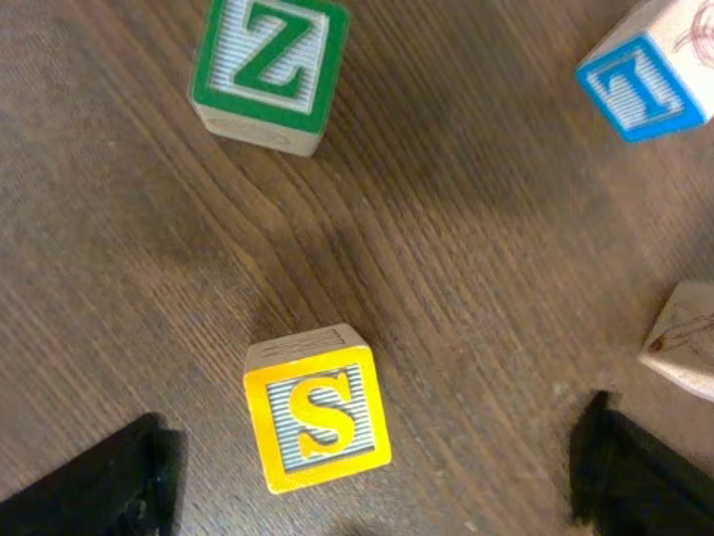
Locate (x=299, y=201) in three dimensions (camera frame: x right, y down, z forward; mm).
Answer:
(-17, -19, 142)

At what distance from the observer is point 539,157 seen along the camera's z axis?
15.6 cm

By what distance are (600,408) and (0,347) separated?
0.605ft

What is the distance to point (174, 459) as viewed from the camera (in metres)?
0.093

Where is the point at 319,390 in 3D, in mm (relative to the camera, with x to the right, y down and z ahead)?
(-9, 29, 113)

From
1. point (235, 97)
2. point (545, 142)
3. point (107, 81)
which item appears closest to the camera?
point (235, 97)

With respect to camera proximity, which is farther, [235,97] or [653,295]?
[653,295]

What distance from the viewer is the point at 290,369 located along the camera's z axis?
11.2 cm

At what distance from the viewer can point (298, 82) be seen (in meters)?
0.110

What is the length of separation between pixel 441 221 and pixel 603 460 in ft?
0.281

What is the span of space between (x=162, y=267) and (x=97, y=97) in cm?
5.0

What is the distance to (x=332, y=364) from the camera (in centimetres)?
11.4

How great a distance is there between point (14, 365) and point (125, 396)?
3.0 cm

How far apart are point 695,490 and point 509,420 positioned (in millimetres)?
98

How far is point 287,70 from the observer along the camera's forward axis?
11.0 cm

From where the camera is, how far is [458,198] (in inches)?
5.95

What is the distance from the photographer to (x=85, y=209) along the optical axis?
131mm

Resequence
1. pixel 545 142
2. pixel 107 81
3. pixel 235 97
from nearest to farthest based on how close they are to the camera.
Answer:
1. pixel 235 97
2. pixel 107 81
3. pixel 545 142

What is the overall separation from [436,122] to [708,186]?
10.2cm

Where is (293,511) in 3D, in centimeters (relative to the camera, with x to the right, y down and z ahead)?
(-1.9, 7.4, 14.6)

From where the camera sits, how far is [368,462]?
11.6 cm

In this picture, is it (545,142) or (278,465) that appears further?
(545,142)
